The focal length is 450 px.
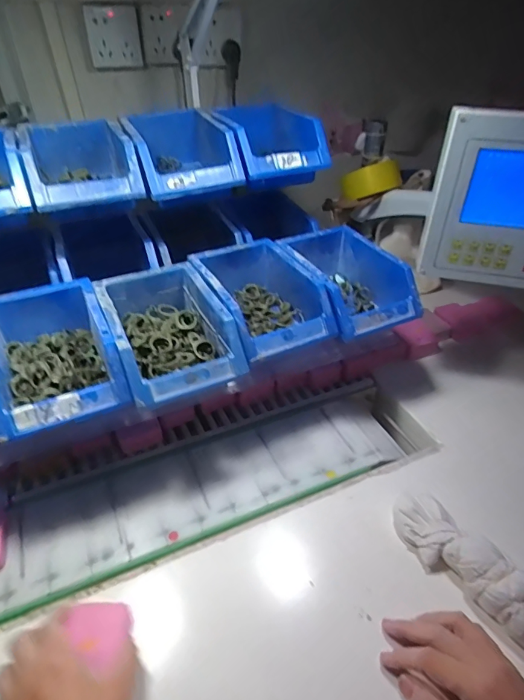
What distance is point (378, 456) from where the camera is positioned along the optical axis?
0.55 meters

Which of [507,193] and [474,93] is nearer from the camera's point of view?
[507,193]

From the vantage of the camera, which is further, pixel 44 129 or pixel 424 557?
pixel 44 129

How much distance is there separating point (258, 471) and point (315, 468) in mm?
68

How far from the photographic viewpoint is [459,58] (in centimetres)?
72.5

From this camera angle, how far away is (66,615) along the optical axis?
40.0 centimetres

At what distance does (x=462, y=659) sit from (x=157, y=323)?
43.5 centimetres

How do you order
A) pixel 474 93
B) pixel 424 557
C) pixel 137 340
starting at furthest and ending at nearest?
pixel 474 93 > pixel 137 340 > pixel 424 557

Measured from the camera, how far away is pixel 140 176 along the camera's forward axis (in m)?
0.54

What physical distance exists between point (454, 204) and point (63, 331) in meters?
0.49

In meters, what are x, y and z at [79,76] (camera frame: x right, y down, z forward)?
(-0.330, -0.493, 0.814)

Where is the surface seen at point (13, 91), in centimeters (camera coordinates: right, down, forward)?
(-45.0, -46.8, 81.8)

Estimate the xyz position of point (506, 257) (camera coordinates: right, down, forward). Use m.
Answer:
(0.282, -0.107, 0.521)

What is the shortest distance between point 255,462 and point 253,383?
97 millimetres

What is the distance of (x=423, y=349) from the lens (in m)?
0.70

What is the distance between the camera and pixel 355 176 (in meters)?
0.76

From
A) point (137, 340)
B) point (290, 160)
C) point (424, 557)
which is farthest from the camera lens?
point (290, 160)

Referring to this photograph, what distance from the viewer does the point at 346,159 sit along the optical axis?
97.4cm

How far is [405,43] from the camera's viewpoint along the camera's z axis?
2.807 ft

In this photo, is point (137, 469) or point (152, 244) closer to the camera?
point (137, 469)

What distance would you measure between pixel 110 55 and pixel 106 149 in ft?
0.95

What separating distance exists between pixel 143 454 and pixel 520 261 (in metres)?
0.50

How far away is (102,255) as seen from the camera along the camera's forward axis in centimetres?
69.7
